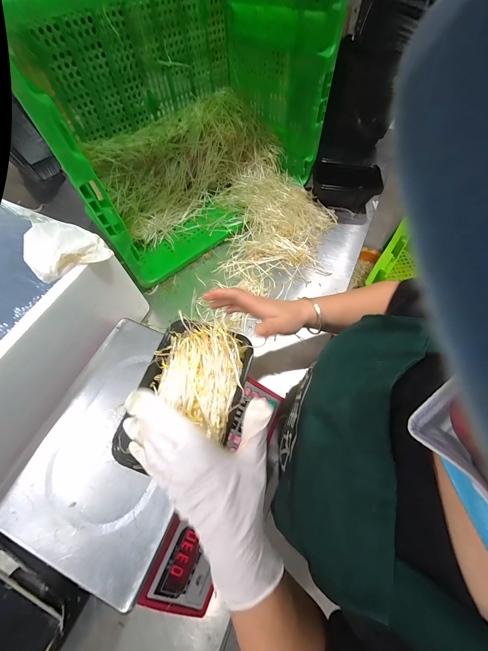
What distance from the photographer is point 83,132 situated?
52.7 cm

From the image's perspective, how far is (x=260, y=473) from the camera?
20.7 cm

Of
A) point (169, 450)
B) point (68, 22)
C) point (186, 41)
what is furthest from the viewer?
point (186, 41)

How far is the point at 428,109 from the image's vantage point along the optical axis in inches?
26.07

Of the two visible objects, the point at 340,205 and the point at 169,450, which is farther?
the point at 340,205

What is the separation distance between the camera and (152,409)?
223mm

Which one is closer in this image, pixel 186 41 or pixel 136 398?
pixel 136 398

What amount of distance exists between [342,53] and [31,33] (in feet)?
2.00

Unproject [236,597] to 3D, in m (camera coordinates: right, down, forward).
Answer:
(-0.006, 0.212, 0.184)

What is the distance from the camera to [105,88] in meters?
0.51

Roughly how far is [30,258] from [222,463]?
13.79 inches

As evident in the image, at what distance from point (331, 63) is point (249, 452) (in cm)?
75.3

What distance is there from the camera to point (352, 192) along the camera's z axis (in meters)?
0.64

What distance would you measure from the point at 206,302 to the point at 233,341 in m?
0.25

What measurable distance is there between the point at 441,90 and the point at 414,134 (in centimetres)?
12.0

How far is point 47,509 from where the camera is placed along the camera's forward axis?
289mm

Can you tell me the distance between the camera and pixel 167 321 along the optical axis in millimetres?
524

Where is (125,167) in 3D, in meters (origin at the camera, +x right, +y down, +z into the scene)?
(-0.272, -0.362, 0.543)

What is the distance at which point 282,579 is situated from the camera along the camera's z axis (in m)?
0.19

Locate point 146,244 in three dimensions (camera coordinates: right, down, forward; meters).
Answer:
(-0.236, -0.196, 0.575)

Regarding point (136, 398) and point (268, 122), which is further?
point (268, 122)

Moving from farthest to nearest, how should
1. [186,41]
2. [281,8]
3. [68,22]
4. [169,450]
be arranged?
[186,41] > [281,8] > [68,22] > [169,450]

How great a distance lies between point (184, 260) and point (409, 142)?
0.83 metres
